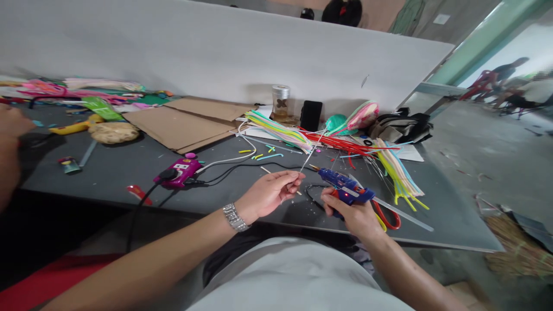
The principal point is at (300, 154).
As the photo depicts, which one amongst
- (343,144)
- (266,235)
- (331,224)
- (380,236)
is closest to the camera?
(380,236)

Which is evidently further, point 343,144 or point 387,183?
point 343,144

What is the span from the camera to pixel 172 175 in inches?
13.70

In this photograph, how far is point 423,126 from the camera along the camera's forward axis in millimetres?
563

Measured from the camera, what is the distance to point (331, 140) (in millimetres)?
564

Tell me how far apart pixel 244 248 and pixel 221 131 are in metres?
0.51

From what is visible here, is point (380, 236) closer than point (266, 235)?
Yes

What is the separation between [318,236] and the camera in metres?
0.45

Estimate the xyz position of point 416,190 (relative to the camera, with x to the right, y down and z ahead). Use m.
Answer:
(0.348, 0.144, 0.423)

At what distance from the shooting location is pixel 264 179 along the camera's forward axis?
268 millimetres

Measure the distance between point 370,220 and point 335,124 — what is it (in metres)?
0.51

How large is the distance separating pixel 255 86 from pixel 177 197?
0.62 meters

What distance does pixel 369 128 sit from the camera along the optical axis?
0.65 meters

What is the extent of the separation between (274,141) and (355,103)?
42.7 cm

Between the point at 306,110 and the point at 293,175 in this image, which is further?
the point at 306,110

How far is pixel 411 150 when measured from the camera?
2.042 ft

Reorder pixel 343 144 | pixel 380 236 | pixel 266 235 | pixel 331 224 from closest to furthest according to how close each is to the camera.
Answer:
pixel 380 236, pixel 331 224, pixel 266 235, pixel 343 144

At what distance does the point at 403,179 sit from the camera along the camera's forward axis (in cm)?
44.8

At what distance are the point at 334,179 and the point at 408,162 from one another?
0.50 m

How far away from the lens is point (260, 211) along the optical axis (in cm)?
23.3

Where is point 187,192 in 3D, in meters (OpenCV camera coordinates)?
(-0.294, 0.129, 0.363)

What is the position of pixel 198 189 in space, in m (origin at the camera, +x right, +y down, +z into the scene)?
(-0.271, 0.123, 0.371)

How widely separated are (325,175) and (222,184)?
0.30m
